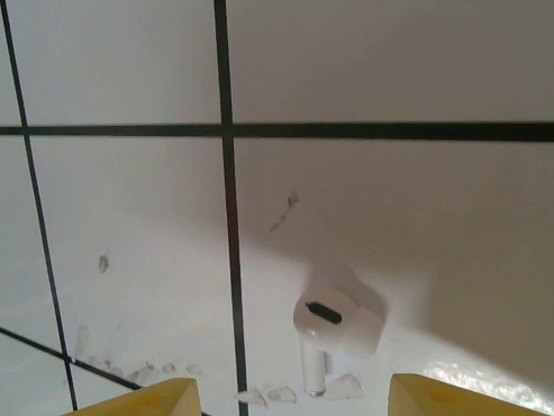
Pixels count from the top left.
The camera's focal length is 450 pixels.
> Could you estimate how far the white tiled table near (430, 52) is from the camera?
Options: 93 millimeters | 179 millimeters
93 millimeters
> Measure how far the white tiled table near (430, 52) and pixel (293, 337) are from each other.
Options: 50 millimeters | 82 millimeters
82 millimeters
> Measure the straight-line distance from pixel (220, 296) to pixel (197, 412).
Options: 94 millimeters | 51 millimeters
51 millimeters
